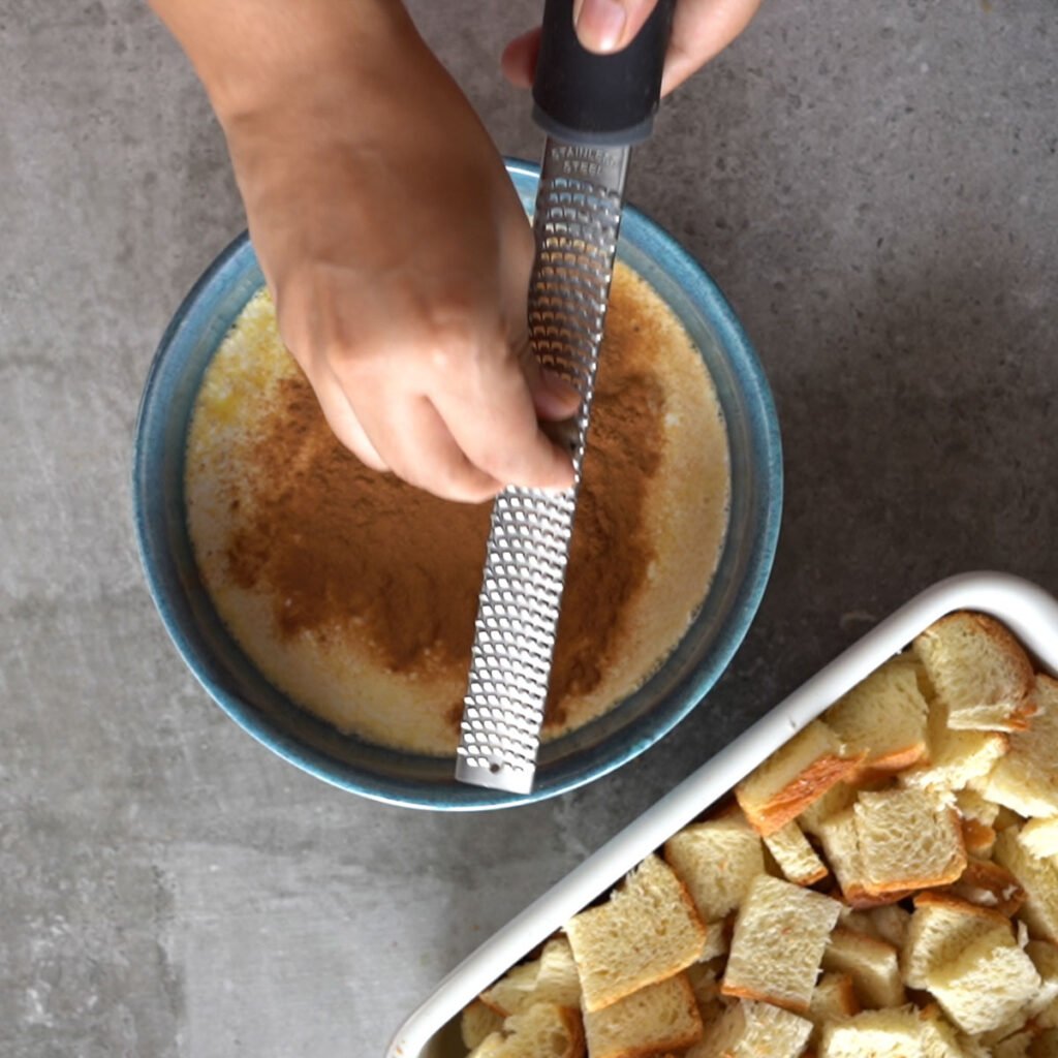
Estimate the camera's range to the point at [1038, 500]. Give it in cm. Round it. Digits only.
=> 73
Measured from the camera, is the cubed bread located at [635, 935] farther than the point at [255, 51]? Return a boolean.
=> true
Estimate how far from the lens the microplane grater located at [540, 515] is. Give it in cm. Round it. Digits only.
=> 61
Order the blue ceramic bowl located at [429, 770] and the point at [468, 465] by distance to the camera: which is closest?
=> point at [468, 465]
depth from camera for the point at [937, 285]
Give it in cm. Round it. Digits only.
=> 74
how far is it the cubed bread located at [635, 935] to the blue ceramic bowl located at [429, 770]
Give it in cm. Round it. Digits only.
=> 9
